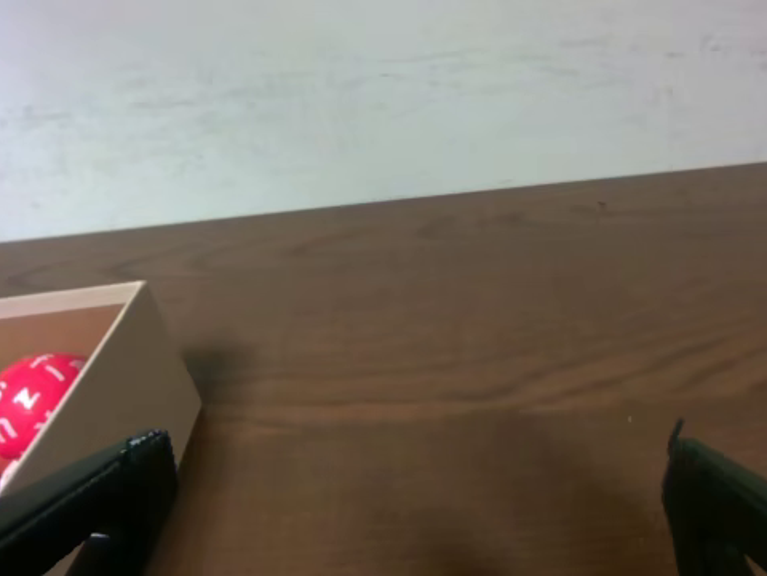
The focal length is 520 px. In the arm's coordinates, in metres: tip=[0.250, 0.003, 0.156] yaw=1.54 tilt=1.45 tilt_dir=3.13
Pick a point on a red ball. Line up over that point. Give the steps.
Red ball: pixel (35, 399)
Where the gripper would land: below the picture
Offset right in the picture: about -0.222 m
Offset up in the picture: about 0.140 m
Picture right, in the arm's axes = (cos(yaw), sin(yaw)) = (cos(1.54), sin(1.54)) = (0.031, 1.000)
Picture up, in the arm's axes = (-sin(yaw), cos(yaw)) = (-1.000, 0.031)
Move = offset right * picture right + offset up * picture up = -0.222 * (0.031, 1.000) + 0.140 * (-1.000, 0.031) = (-0.147, -0.218) m
Target = tip + move = (0.250, 0.003) + (-0.147, -0.218) = (0.103, -0.215) m
Distance to move = sqrt((-0.147)^2 + (-0.218)^2) = 0.263 m
Lined up before the move (within 0.02 m)? 0.263 >= 0.02, so no
